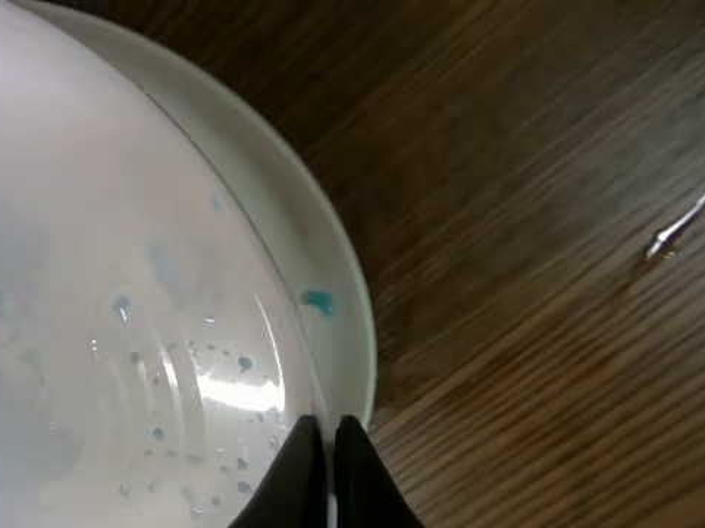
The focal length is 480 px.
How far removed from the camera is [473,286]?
0.511 ft

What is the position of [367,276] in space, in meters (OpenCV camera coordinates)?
(0.005, 0.004, 0.153)

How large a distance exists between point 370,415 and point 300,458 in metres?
0.101

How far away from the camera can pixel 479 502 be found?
18.5 cm

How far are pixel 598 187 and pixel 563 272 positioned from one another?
2.8 cm

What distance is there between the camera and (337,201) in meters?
0.145

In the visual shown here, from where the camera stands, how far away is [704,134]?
14.4cm

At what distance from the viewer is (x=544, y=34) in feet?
0.436

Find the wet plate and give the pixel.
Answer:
(53,294)

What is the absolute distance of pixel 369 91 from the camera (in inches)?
5.31

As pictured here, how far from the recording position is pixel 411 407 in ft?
0.557

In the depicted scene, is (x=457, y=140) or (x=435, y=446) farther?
(x=435, y=446)

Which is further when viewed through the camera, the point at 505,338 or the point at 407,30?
the point at 505,338

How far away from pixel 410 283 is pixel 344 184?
0.039 metres

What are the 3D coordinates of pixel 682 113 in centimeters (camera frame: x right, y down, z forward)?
(9.5, -4.4, 14.1)

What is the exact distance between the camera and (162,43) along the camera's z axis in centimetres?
12.8

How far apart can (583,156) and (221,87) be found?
0.353 ft
